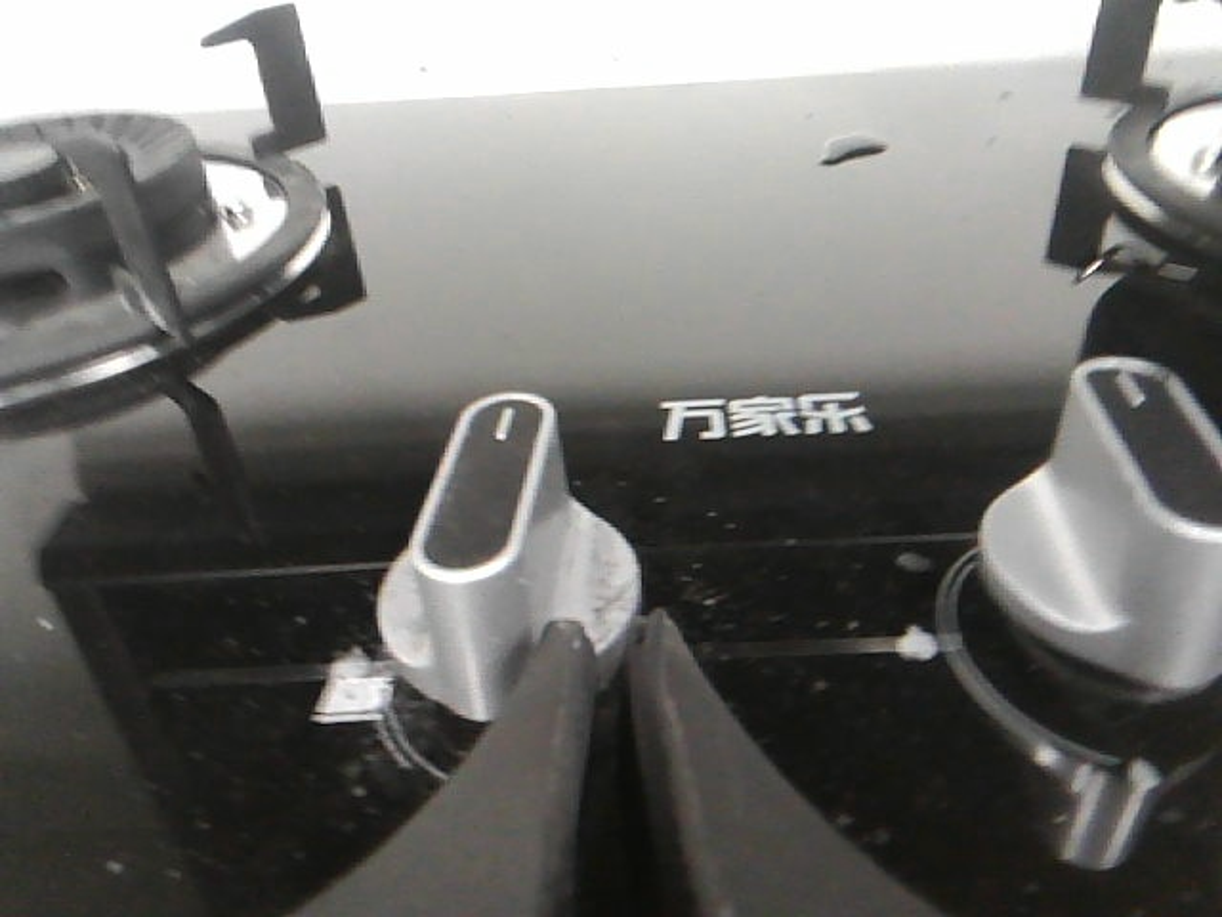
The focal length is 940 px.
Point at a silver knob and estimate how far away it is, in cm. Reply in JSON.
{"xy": [506, 554], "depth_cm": 12.6}
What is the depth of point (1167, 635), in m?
0.13
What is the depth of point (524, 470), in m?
0.14
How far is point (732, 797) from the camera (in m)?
0.07
